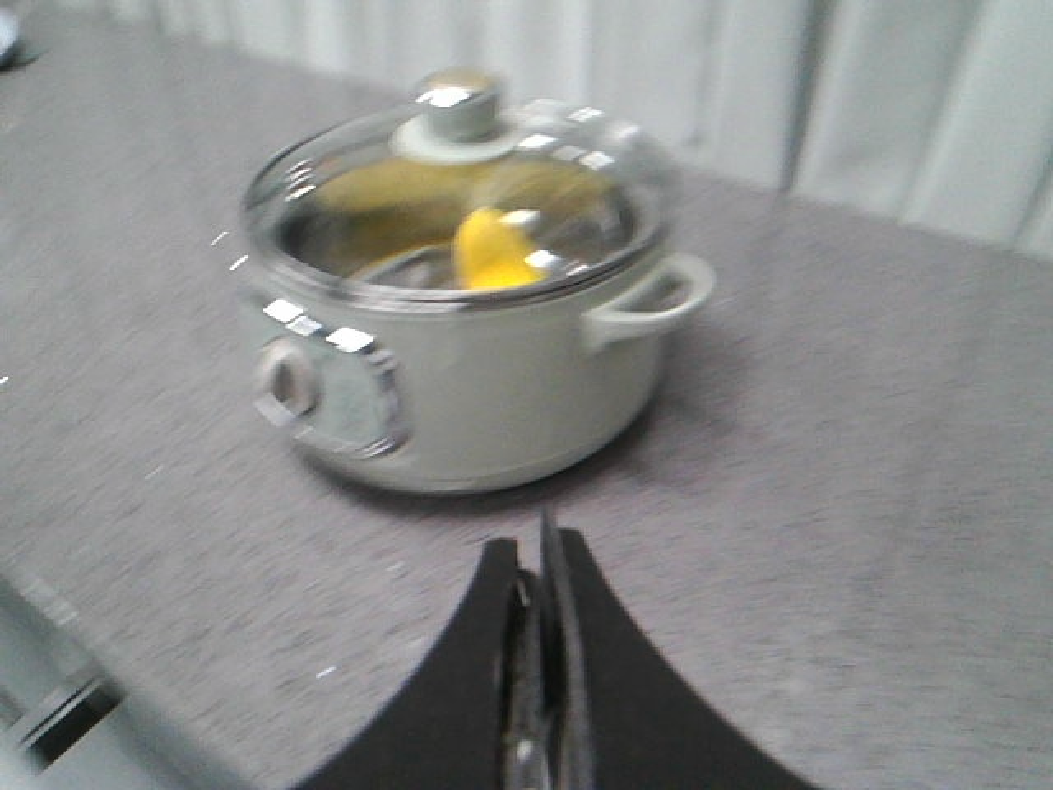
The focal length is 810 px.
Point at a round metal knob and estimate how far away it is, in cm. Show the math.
Pixel: (458, 99)
Edges: (423, 105), (499, 105)
Span in pixels = 499 - 423 = 76 px
Real span ≈ 3.9 cm
Depth = focal length * real span / span in pixels = 810 * 3.9 / 76 = 41.6 cm
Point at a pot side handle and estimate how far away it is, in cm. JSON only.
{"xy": [612, 321], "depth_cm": 38.5}
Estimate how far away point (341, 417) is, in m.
0.407
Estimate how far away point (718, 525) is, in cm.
44.3
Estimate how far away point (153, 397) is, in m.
0.536
